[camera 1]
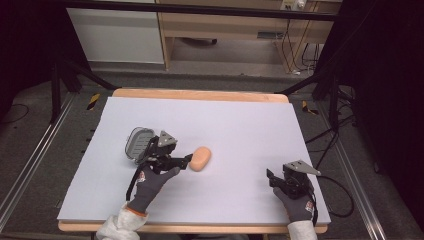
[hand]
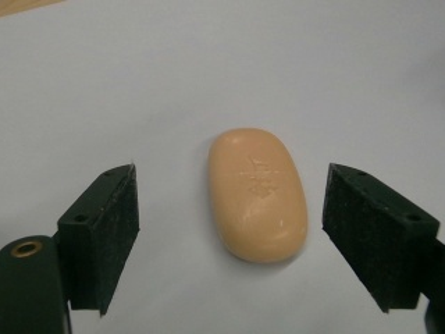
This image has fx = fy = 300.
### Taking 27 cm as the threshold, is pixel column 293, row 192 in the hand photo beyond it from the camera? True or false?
False

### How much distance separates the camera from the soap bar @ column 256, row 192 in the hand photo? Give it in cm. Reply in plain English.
17.9 cm from the camera.

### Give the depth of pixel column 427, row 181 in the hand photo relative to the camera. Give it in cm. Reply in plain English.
Looks like 23.2 cm.

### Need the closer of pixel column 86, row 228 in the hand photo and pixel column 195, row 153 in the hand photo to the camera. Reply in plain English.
The nearer one is pixel column 86, row 228 in the hand photo.

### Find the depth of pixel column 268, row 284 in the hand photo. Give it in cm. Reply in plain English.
Close to 17.5 cm.

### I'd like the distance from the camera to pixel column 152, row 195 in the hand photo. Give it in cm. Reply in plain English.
It's about 19.7 cm away.

